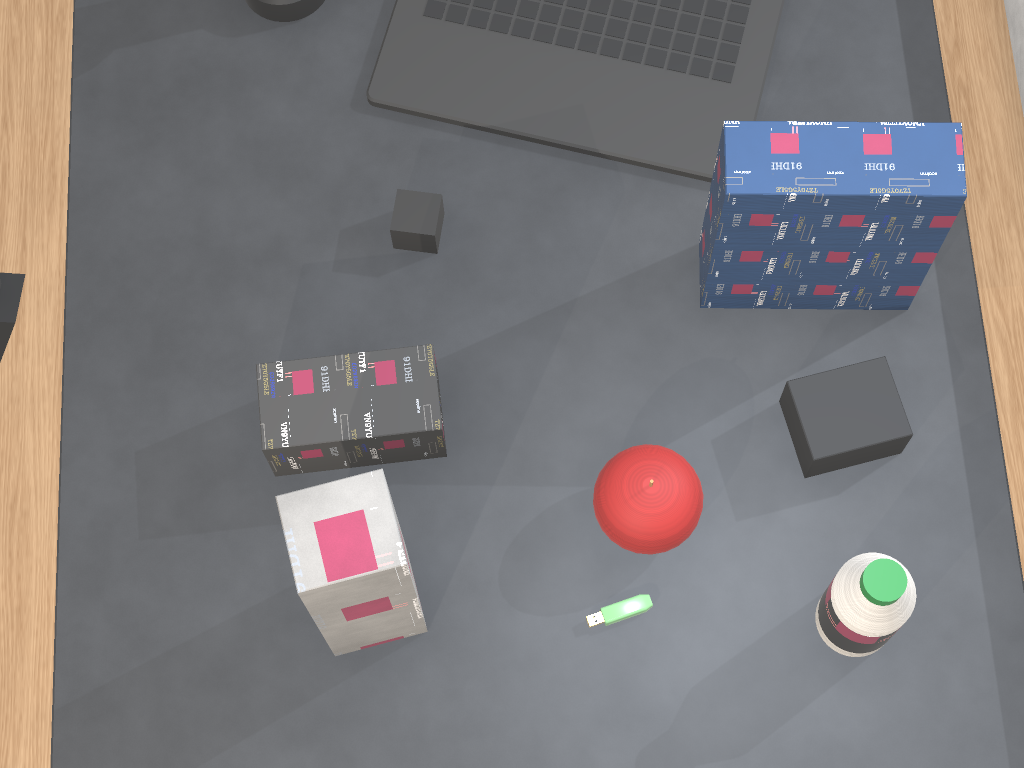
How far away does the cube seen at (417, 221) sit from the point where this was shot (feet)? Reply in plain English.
In camera coordinates, the cube seen at (417, 221) has a depth of 4.6 ft.

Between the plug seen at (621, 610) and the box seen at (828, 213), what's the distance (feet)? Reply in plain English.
The real-world distance between the plug seen at (621, 610) and the box seen at (828, 213) is approximately 1.1 ft.

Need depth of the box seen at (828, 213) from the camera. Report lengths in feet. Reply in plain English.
The box seen at (828, 213) has a depth from the camera of 4.0 ft.

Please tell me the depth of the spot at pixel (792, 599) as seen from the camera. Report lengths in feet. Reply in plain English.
The camera is separated from the spot at pixel (792, 599) by 4.3 ft.

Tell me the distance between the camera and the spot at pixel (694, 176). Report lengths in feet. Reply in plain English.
In camera coordinates, the spot at pixel (694, 176) has a depth of 4.7 ft.

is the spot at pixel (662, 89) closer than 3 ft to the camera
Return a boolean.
false

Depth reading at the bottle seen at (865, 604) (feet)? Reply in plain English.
The distance from the camera to the bottle seen at (865, 604) is 4.0 ft.

